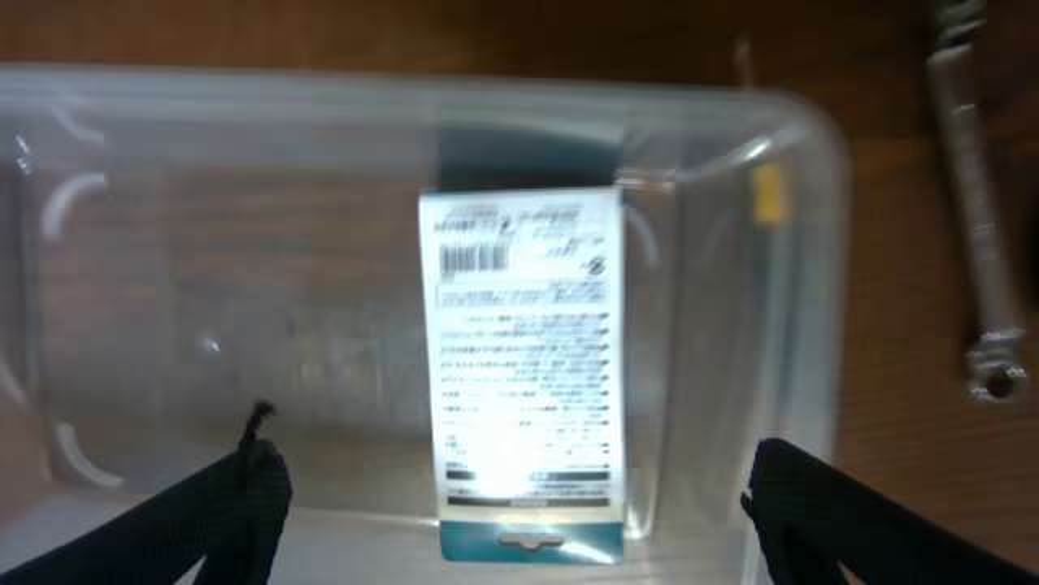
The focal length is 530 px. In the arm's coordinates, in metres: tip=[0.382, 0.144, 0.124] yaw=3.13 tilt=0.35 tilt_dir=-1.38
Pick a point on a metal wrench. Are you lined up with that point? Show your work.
Metal wrench: pixel (997, 376)
Going straight down, the gripper lands at: (535, 361)
Gap right in the image ~ 0.190 m
Gap up in the image ~ -0.010 m
Image right, in the arm's axes = (cos(yaw), sin(yaw)) = (cos(3.13), sin(3.13)) = (-1.000, 0.012)
Image up, in the arm's axes = (-sin(yaw), cos(yaw)) = (-0.012, -1.000)
Move = gap right * image right + gap up * image up = 0.190 * (-1.000, 0.012) + (-0.010) * (-0.012, -1.000) = (-0.190, 0.012) m
Target = tip + move = (0.382, 0.144) + (-0.190, 0.012) = (0.192, 0.156) m
Distance to move = sqrt((-0.190)**2 + 0.012**2) = 0.190 m
Lined up (within 0.02 m)? 0.190 >= 0.02, so no
